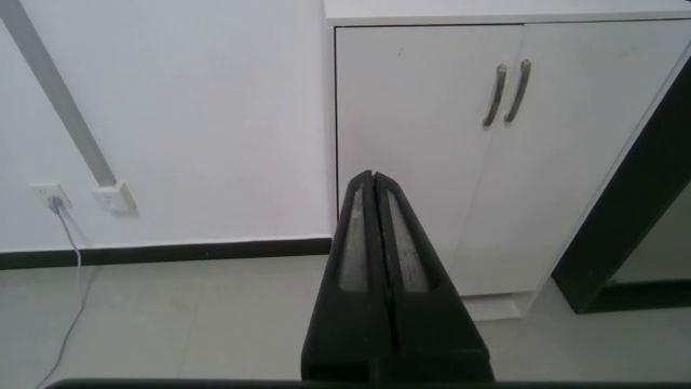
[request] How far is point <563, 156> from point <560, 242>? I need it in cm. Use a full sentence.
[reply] The real-world distance between point <563, 156> and point <560, 242> is approximately 25.1 cm.
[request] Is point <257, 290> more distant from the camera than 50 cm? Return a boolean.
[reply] True
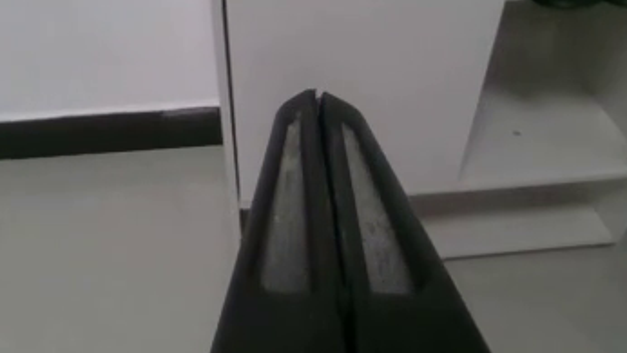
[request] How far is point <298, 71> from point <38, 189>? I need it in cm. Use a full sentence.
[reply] The real-world distance between point <298, 71> and point <38, 189> is approximately 53.2 cm.
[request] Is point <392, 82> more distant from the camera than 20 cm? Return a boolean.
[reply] True
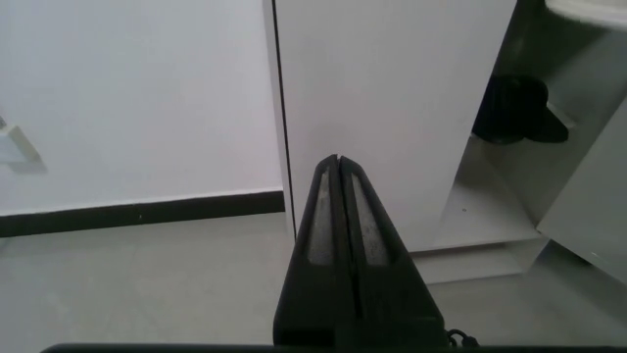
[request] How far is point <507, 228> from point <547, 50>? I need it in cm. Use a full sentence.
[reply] The real-world distance between point <507, 228> and point <547, 50> is approximately 34.6 cm.
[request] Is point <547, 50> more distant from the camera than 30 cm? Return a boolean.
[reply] True
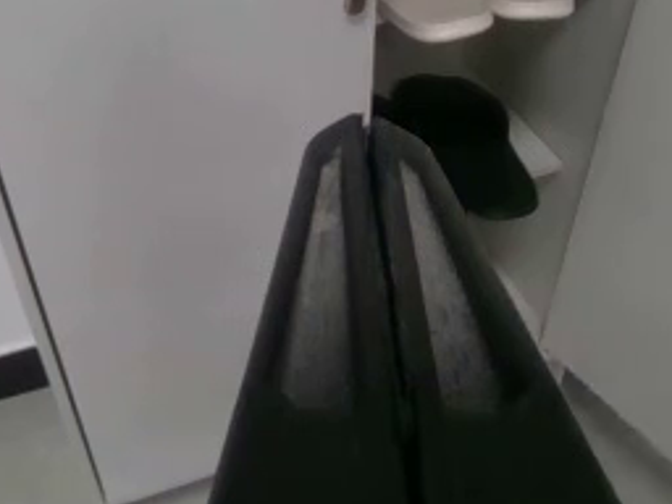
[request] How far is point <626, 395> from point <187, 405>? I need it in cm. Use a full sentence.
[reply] The real-world distance between point <626, 395> and point <187, 405> is approximately 48.2 cm.
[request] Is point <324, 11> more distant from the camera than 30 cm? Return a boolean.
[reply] True
